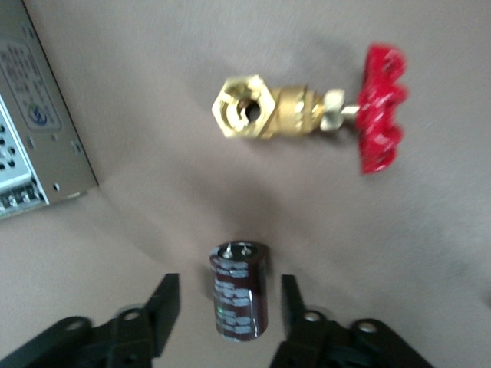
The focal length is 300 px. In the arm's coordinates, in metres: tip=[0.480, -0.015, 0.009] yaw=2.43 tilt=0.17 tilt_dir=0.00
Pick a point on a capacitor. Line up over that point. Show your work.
Capacitor: at (239, 300)
Spot straight below the gripper: (229, 299)
Error right in the image ≈ 0.009 m
Error up in the image ≈ 0.009 m
Image right, in the arm's axes = (cos(yaw), sin(yaw)) = (cos(2.43), sin(2.43)) = (-0.757, 0.653)
Image up, in the arm's axes = (-sin(yaw), cos(yaw)) = (-0.653, -0.757)
Move = error right × image right + error up × image up = 0.009 × (-0.757, 0.653) + 0.009 × (-0.653, -0.757) = (-0.013, -0.001) m
New position = tip + move = (0.480, -0.015) + (-0.013, -0.001) = (0.467, -0.016) m
Distance to move = √((-0.013)² + (-0.001)²) = 0.013 m
Lined up before the move (within 0.02 m)? 0.013 < 0.02, so yes
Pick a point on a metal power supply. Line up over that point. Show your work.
Metal power supply: at (31, 115)
Spot straight below the gripper: (229, 299)
Error right in the image ≈ -0.094 m
Error up in the image ≈ 0.101 m
Image right, in the arm's axes = (cos(yaw), sin(yaw)) = (cos(2.43), sin(2.43)) = (-0.757, 0.653)
Image up, in the arm's axes = (-sin(yaw), cos(yaw)) = (-0.653, -0.757)
Move = error right × image right + error up × image up = -0.094 × (-0.757, 0.653) + 0.101 × (-0.653, -0.757) = (0.005, -0.138) m
New position = tip + move = (0.480, -0.015) + (0.005, -0.138) = (0.485, -0.153) m
Distance to move = √(0.005² + (-0.138)²) = 0.138 m
Lined up before the move (within 0.02 m)? 0.138 ≥ 0.02, so no
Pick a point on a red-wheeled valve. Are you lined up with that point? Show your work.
Red-wheeled valve: at (307, 115)
Spot straight below the gripper: (229, 299)
Error right in the image ≈ 0.040 m
Error up in the image ≈ 0.098 m
Image right, in the arm's axes = (cos(yaw), sin(yaw)) = (cos(2.43), sin(2.43)) = (-0.757, 0.653)
Image up, in the arm's axes = (-sin(yaw), cos(yaw)) = (-0.653, -0.757)
Move = error right × image right + error up × image up = 0.040 × (-0.757, 0.653) + 0.098 × (-0.653, -0.757) = (-0.094, -0.048) m
New position = tip + move = (0.480, -0.015) + (-0.094, -0.048) = (0.386, -0.063) m
Distance to move = √((-0.094)² + (-0.048)²) = 0.106 m
Lined up (within 0.02 m)? 0.106 ≥ 0.02, so no
